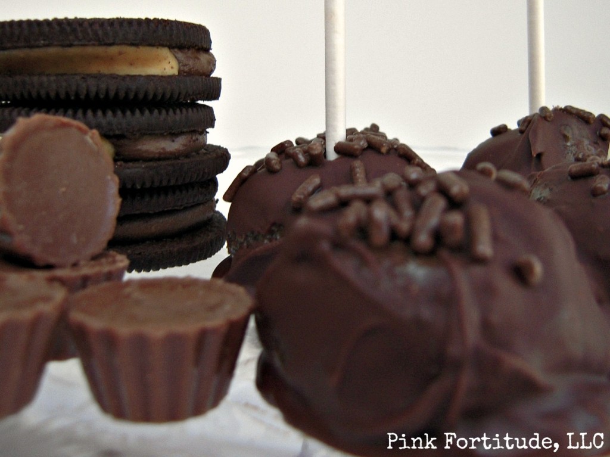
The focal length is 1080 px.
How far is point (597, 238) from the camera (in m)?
0.151
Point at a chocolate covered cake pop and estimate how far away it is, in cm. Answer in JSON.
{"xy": [295, 184], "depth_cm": 17.2}
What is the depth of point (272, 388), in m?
0.137
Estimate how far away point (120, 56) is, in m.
0.186
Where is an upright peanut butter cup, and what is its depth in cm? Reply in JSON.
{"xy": [159, 344], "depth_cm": 12.9}
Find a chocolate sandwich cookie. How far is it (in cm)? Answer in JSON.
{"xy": [175, 246], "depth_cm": 19.8}
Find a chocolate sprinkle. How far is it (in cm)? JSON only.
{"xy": [428, 223], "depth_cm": 12.5}
